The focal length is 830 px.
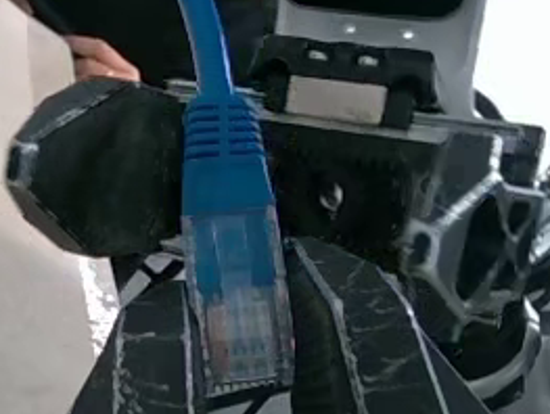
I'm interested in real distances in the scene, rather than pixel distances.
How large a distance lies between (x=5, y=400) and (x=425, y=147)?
17.7 cm

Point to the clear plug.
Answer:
(241, 293)

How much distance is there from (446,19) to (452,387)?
0.381 feet

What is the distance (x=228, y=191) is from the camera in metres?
0.104

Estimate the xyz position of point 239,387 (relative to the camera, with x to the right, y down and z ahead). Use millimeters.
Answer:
(-4, 20, 88)

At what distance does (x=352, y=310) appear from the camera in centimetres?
8.1

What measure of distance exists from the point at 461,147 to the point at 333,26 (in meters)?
0.043

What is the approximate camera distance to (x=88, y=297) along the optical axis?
1.197ft

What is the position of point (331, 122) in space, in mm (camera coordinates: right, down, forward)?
(10, -16, 163)

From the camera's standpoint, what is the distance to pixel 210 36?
13.4 cm

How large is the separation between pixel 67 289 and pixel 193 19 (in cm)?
24.1

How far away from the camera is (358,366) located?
2.86 inches

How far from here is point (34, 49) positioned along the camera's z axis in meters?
0.579

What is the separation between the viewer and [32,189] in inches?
4.41

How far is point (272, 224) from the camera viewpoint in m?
0.099
